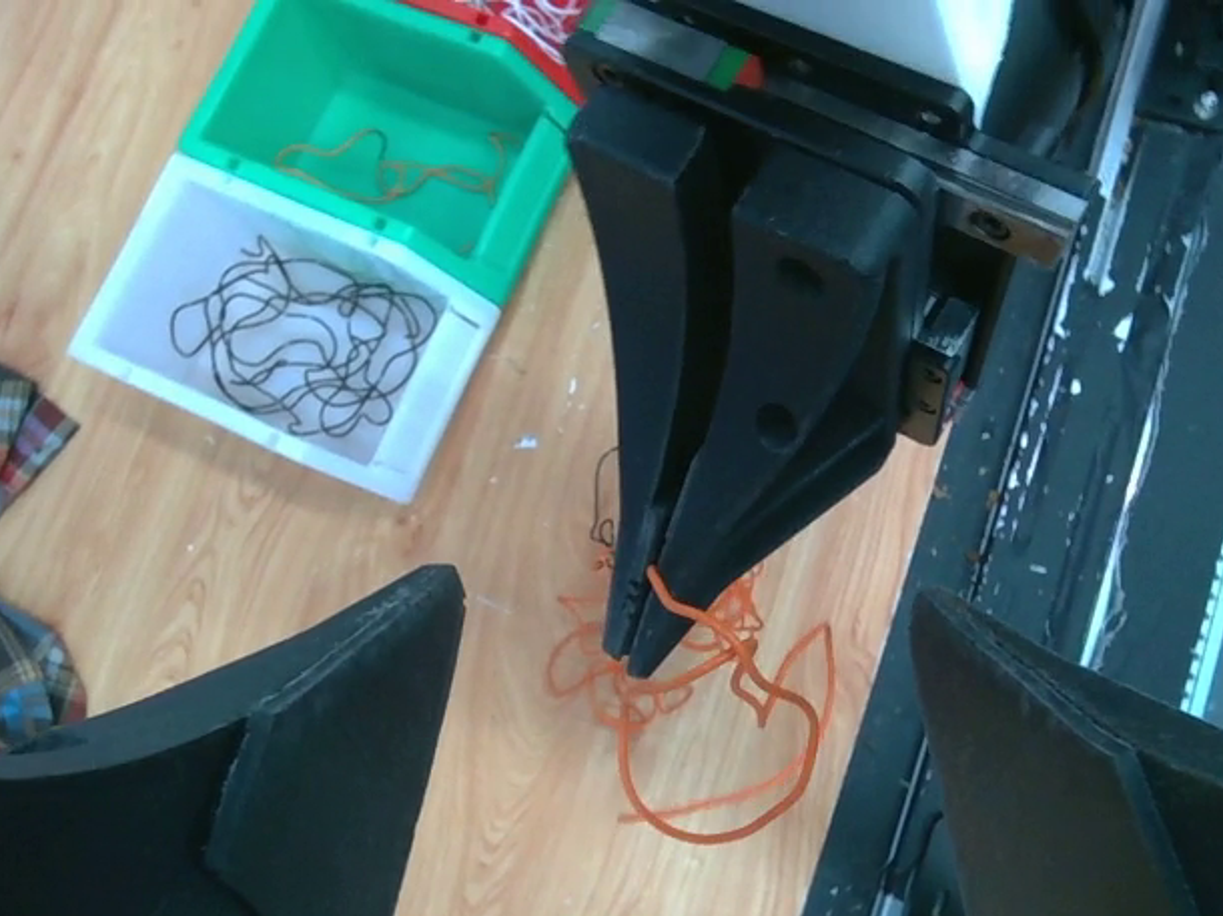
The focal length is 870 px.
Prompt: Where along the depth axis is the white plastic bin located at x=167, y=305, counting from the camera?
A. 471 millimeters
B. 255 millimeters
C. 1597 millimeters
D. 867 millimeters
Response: A

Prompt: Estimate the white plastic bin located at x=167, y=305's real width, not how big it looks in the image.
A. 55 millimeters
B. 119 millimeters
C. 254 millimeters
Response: B

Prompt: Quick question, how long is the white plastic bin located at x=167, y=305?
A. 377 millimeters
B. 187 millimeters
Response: B

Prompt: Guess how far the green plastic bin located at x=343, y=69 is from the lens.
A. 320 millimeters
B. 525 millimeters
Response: B

